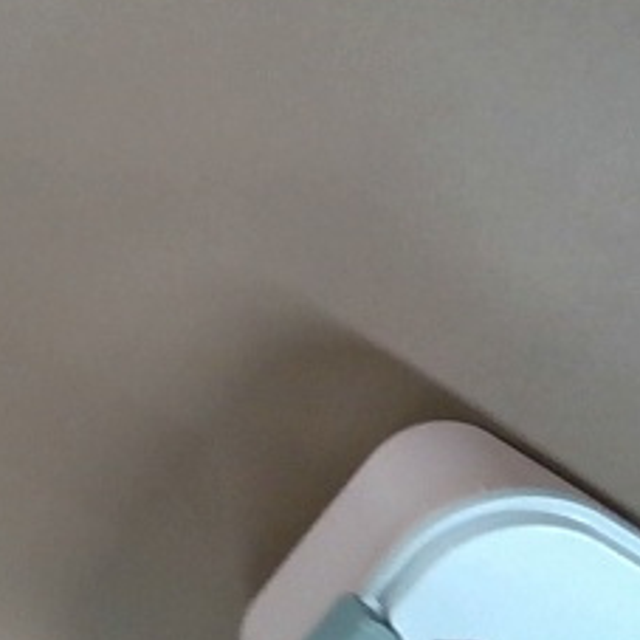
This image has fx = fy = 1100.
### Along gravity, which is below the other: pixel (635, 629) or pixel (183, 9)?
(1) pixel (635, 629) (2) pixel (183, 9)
2

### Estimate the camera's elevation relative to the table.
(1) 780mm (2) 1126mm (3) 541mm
3

